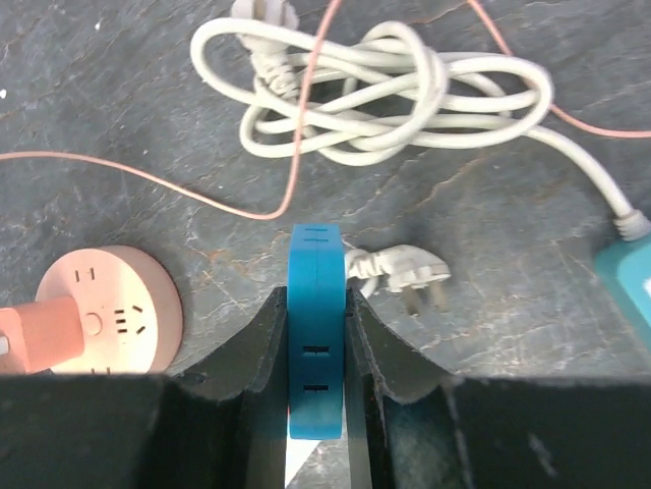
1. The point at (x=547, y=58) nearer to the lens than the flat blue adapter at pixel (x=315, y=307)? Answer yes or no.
No
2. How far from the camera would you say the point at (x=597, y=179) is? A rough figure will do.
It's about 22cm away.
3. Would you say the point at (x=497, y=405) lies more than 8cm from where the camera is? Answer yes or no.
No
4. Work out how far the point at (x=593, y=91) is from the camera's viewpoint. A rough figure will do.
Around 23cm.
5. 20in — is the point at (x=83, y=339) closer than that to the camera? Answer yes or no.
Yes
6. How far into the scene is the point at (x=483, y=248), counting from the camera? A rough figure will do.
Estimated at 25cm.
